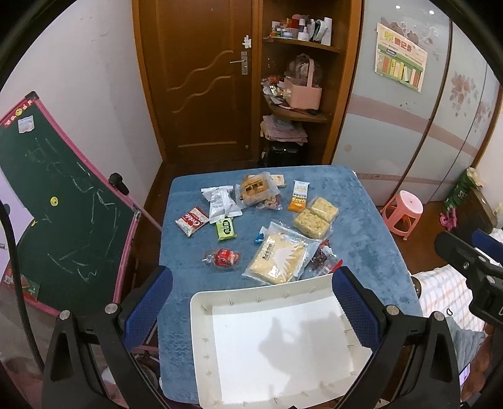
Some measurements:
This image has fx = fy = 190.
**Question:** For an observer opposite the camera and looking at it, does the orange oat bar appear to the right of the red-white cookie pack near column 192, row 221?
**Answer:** no

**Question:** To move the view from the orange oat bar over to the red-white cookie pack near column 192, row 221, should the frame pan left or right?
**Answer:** left

